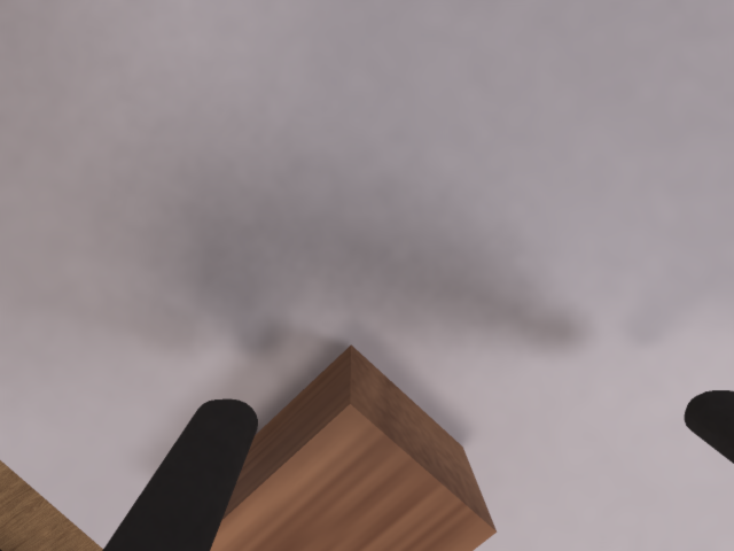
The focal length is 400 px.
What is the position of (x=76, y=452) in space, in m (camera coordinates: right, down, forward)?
(-0.085, 0.052, 0.117)

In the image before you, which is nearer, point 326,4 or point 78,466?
point 326,4

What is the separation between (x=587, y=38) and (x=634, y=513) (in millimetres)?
141

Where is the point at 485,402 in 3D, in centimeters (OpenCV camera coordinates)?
(3.5, 3.7, 11.7)

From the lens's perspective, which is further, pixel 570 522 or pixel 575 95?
pixel 570 522

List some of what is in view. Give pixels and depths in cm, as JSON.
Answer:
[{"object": "block", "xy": [354, 474], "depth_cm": 8.7}]

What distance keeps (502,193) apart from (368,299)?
44 mm

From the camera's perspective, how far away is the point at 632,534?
13.1cm

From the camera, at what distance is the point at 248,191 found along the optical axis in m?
0.100

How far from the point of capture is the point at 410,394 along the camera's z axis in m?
0.116

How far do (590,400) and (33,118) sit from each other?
0.540 feet

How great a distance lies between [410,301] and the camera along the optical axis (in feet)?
0.357

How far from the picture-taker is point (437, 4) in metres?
0.091

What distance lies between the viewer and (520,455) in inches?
4.80

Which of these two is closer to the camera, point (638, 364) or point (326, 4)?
point (326, 4)

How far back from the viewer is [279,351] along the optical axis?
11.1 centimetres

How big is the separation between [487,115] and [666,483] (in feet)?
0.416

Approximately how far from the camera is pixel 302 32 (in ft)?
0.302
